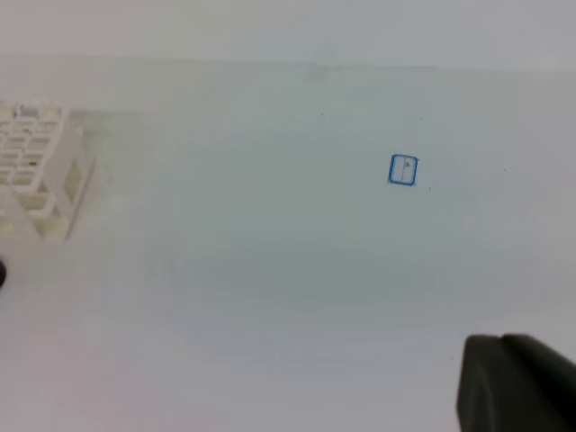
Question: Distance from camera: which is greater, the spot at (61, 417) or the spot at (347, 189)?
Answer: the spot at (347, 189)

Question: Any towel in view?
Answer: nope

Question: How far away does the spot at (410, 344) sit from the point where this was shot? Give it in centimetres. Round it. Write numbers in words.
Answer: forty-one centimetres

